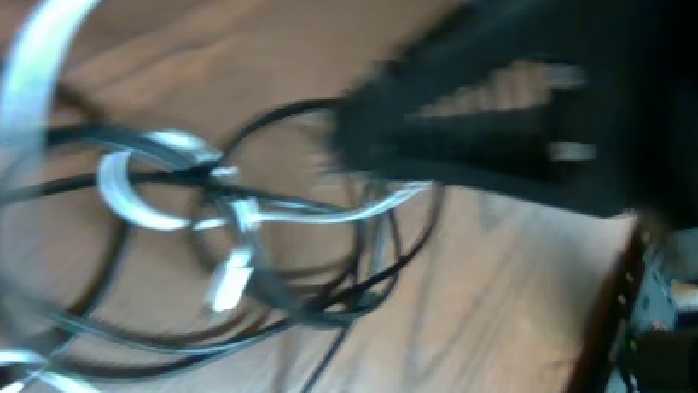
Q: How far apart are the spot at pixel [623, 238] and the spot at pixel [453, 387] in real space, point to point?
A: About 28 cm
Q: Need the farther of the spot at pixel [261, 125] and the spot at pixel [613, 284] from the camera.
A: The spot at pixel [613, 284]
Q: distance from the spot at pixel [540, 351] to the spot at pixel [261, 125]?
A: About 29 cm
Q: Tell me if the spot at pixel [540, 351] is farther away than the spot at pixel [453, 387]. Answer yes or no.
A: Yes
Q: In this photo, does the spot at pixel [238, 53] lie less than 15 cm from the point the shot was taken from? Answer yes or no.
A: No
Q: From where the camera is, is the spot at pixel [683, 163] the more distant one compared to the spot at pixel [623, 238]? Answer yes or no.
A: No
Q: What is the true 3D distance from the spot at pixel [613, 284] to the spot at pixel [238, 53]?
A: About 41 cm
